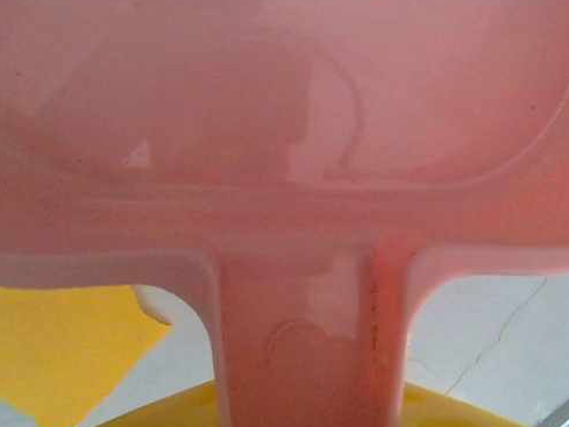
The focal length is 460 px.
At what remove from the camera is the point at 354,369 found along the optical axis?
2.43 inches

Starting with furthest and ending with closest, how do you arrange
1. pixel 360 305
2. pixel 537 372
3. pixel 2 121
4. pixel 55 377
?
1. pixel 537 372
2. pixel 55 377
3. pixel 2 121
4. pixel 360 305

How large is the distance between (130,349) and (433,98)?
12.6 centimetres

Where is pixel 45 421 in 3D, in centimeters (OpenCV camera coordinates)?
(-8.5, 7.4, 16.1)

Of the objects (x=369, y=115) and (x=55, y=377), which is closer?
(x=369, y=115)

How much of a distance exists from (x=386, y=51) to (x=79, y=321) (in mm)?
122

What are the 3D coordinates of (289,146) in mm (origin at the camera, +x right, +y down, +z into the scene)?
(1, -13, 87)

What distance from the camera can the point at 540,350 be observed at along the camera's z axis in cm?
20.5

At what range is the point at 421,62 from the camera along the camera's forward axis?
8.7cm

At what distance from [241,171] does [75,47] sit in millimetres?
36

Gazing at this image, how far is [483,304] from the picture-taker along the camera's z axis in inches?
7.23

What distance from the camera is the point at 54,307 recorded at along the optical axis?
0.142 m

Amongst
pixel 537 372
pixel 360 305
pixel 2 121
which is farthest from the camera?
pixel 537 372

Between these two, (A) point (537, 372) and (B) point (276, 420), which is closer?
(B) point (276, 420)

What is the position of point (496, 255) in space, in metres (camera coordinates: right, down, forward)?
(0.029, 0.006, 0.061)

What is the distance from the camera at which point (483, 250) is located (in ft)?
0.199

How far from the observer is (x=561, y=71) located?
8.6 centimetres

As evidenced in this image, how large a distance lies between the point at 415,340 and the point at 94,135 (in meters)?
0.149

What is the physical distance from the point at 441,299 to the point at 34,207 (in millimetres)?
150

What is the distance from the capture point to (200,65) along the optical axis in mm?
84

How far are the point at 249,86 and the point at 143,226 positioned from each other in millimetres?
34

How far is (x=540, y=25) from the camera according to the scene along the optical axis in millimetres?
86

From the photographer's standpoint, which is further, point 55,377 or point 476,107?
point 55,377
